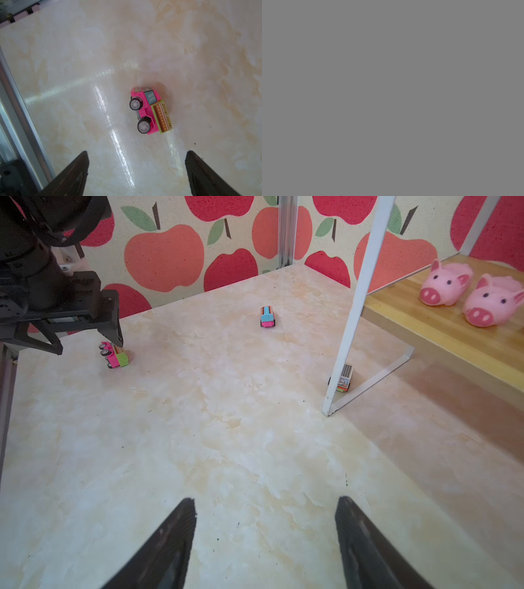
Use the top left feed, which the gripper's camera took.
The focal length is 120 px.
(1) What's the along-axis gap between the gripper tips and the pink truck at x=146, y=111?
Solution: about 3.5cm
